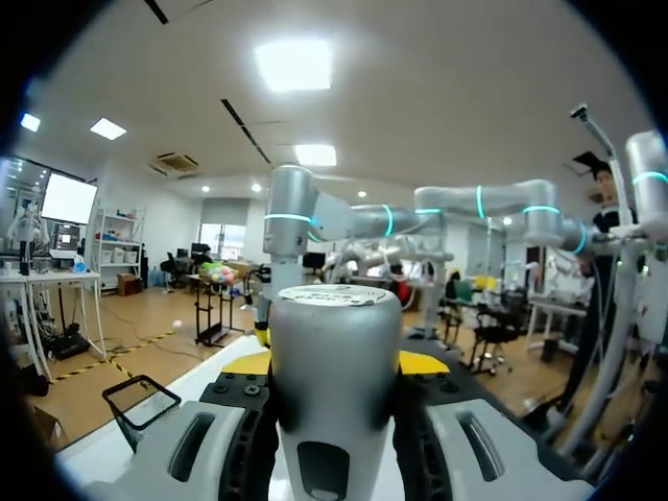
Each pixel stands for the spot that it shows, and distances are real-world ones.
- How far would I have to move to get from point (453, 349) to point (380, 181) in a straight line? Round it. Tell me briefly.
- As the crow flies, point (453, 349) to point (380, 181) is 3.1 m.
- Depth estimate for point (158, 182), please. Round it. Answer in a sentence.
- Relative to the camera, point (158, 182) sits at a depth of 3.5 m.
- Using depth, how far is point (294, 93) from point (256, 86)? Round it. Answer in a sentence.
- Taking depth into account, point (294, 93) and point (256, 86) are 0.4 m apart.
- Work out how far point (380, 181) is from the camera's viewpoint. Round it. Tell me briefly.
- In camera coordinates, point (380, 181) has a depth of 3.9 m.
